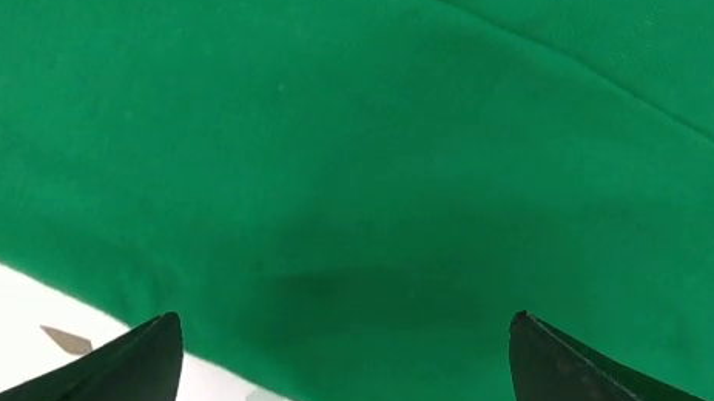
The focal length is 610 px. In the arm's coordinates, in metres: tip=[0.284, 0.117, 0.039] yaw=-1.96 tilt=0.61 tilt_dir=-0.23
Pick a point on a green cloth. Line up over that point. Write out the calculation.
Green cloth: pixel (346, 121)
Going straight down, the gripper lands at: (355, 292)
Gap right in the image: about -0.003 m
Gap up in the image: about 0.050 m
Image right, in the arm's axes = (cos(yaw), sin(yaw)) = (cos(-1.96), sin(-1.96)) = (-0.379, -0.925)
Image up, in the arm's axes = (-sin(yaw), cos(yaw)) = (0.925, -0.379)
Move = gap right * image right + gap up * image up = -0.003 * (-0.379, -0.925) + 0.050 * (0.925, -0.379) = (0.047, -0.016) m
Target = tip + move = (0.284, 0.117) + (0.047, -0.016) = (0.331, 0.101) m
Distance to move = sqrt(0.047^2 + (-0.016)^2) = 0.050 m
Already lined up (within 0.02 m)? 0.050 >= 0.02, so no
